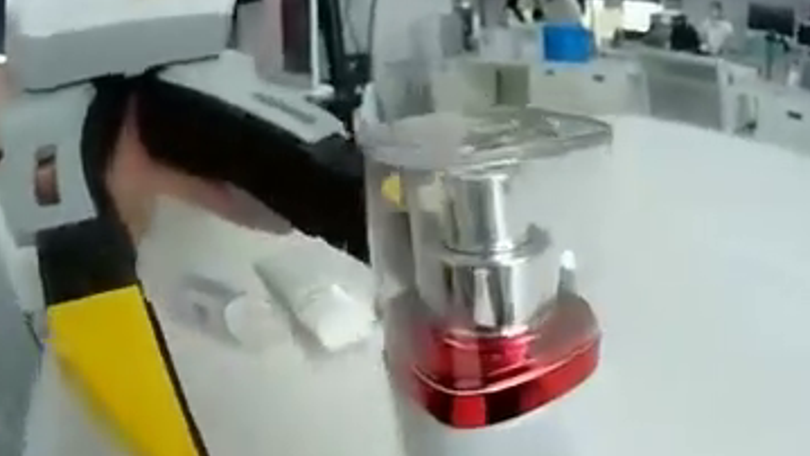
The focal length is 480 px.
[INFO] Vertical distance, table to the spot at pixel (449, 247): 5.8 inches
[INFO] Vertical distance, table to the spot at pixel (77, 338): 5.5 inches
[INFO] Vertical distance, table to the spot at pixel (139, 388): 5.0 inches
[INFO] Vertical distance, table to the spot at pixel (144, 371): 5.1 inches
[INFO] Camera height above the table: 7.1 inches
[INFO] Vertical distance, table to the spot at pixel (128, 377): 5.1 inches
